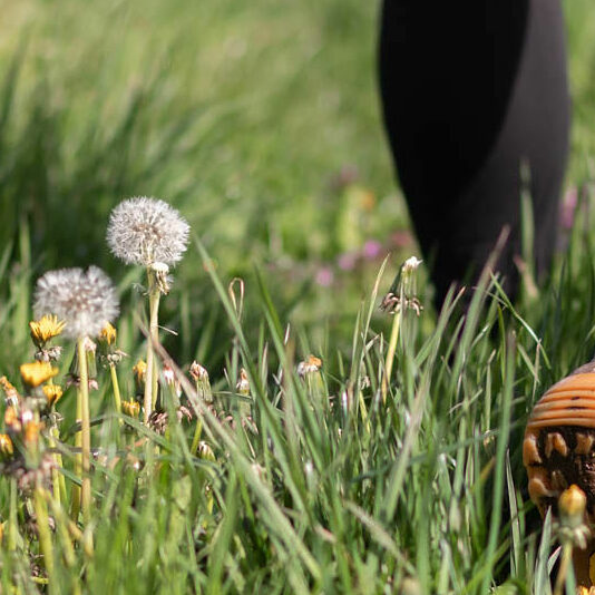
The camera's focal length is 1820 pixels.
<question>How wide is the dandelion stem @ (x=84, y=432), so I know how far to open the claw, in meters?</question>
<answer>0.006 metres</answer>
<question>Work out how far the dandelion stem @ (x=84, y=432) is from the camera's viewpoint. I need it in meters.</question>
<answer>1.117 metres</answer>
